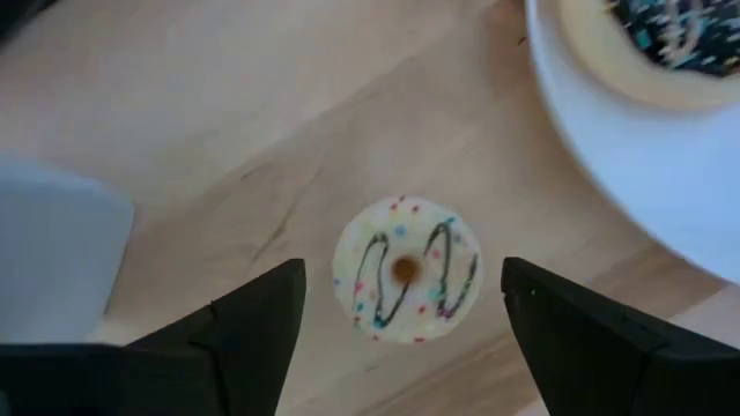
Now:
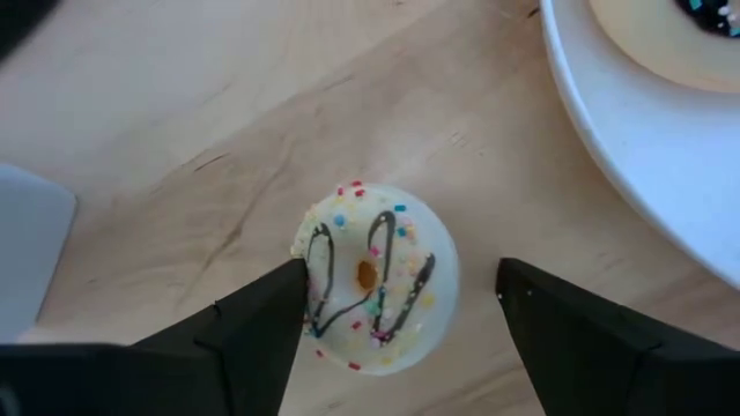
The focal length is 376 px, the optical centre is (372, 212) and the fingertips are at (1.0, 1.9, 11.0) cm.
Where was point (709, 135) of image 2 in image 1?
[659, 140]
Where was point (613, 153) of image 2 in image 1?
[592, 162]
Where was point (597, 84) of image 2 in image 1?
[578, 106]
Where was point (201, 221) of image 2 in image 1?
[248, 221]
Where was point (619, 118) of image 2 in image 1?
[593, 130]
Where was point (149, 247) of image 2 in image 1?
[203, 244]
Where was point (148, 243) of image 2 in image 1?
[202, 240]
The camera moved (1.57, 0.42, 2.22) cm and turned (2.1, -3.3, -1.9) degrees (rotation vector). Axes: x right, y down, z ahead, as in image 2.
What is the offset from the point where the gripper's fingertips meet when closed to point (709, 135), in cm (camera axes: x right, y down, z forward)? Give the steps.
Match in image 1: (659, 140)
Lens distortion: small
Corrected for the turn = (659, 140) rotated by (-2.1, 3.3, 1.9) degrees = (695, 161)
Disparity in y = 161 − 135 = 26 px
Pixels from centre = 161 − 212 = -51 px
Depth = (focal length × move down − pixels from centre × move ahead) / disparity = (376 × 0.42 − (-51) × 2.22) / 26 = (157.92 − (-113.22)) / 26 = 271.14 / 26 = 10.4 cm
Right of the camera ≈ 9.5 cm
Down from the camera ≈ -2.2 cm
Offset = (right, down, depth) − fingertips = (9.5, -2.2, 10.4) − (1.0, 1.9, 11.0) = (8.5, -4.1, -0.6) cm
Between the fingers? no
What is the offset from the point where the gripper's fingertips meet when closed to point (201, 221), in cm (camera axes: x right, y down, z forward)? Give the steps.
Match in image 1: (248, 221)
Lens distortion: small
Corrected for the turn = (248, 221) rotated by (-2.1, 3.3, 1.9) degrees = (271, 231)
Disparity in x = 271 − 201 = 70 px
Pixels from centre = 271 − 372 = -101 px
Depth = (focal length × move right − pixels from centre × move ahead) / disparity = (376 × 1.57 − (-101) × 2.22) / 70 = (590.32 − (-224.22)) / 70 = 814.54 / 70 = 11.6 cm
Right of the camera = (x − centre x) × depth / focal length = (201 − 372) × 11.6 / 376 = -5.3 cm
Down from the camera = (y − centre y) × depth / focal length = (221 − 212) × 11.6 / 376 = 0.3 cm
Offset = (right, down, depth) − fingertips = (-5.3, 0.3, 11.6) − (1.0, 1.9, 11.0) = (-6.3, -1.6, 0.6) cm
Between the fingers? no
